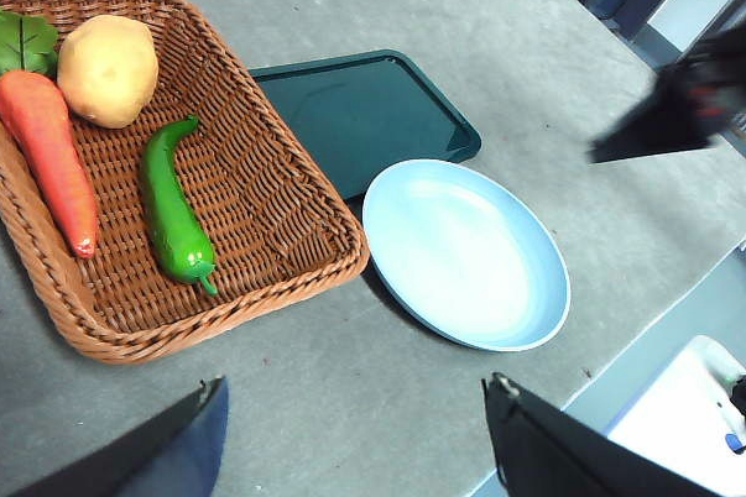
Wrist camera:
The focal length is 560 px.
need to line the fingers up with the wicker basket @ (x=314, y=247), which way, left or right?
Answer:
left
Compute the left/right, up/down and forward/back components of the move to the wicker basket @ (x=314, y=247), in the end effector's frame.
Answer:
3.2 cm to the left; 4.6 cm down; 27.2 cm forward
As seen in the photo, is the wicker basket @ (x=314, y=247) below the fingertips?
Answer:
no
